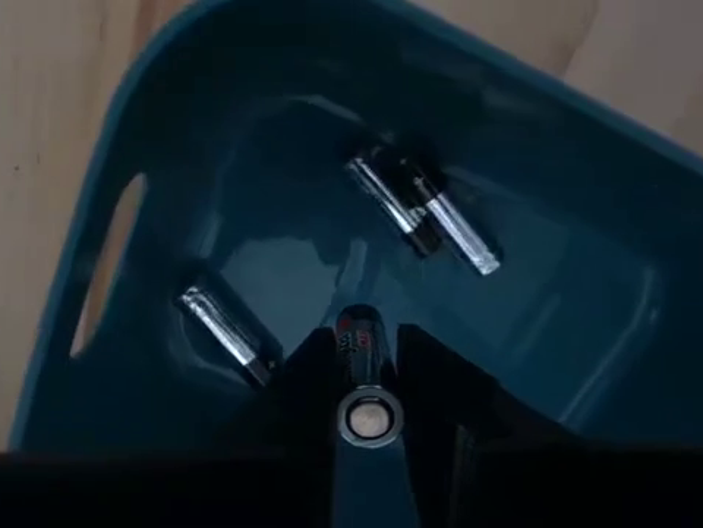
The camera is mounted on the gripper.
In three-dimensional space, how far apart are the point at <94, 82> and the point at <191, 272> in centimeters? 6.8
Can you tell me whether the point at <18, 361> or the point at <91, 176> is closer to the camera? point at <91, 176>
Looking at this photo, what's the depth of the point at <381, 188> in centimeters? 16.0
Report the depth value at the point at <191, 272>. Report lengths in centimeters. 16.5
How far away does the point at <94, 82> sit from the point where this was shot in centimeters? 14.3
